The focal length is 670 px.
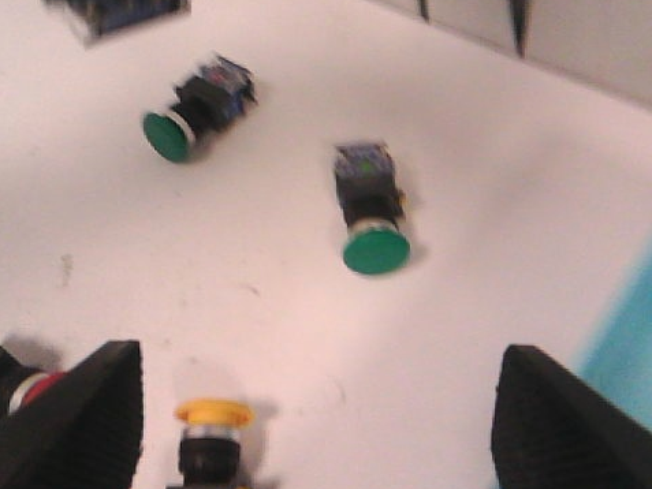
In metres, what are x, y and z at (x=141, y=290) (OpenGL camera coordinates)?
(-0.111, -0.027, -0.405)

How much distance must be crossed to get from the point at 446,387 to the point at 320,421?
2.71 inches

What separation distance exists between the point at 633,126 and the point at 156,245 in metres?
0.318

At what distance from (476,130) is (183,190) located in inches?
7.89

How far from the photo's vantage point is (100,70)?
51.4 centimetres

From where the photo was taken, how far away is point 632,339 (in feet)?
1.174

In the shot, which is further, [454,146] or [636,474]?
[454,146]

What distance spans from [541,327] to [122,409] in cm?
31.2

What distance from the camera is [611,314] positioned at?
0.266m

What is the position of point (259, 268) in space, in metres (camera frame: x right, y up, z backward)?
(-0.041, -0.014, -0.408)

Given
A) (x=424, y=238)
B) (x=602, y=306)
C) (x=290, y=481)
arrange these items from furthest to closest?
(x=424, y=238) → (x=602, y=306) → (x=290, y=481)

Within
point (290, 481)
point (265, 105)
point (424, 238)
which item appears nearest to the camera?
point (290, 481)

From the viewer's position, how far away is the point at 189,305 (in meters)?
0.397

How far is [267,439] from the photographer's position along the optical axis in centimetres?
35.0

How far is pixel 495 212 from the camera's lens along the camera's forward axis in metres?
0.418

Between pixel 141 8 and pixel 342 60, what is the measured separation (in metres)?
0.240

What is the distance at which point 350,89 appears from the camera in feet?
1.592

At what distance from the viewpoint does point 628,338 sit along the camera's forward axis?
0.356m

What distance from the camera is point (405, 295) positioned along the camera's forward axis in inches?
15.39

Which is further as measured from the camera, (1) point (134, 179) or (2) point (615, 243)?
(1) point (134, 179)

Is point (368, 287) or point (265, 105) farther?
point (265, 105)

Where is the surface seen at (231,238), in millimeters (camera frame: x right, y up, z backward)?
(-59, 4, -422)

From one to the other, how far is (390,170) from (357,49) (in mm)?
146
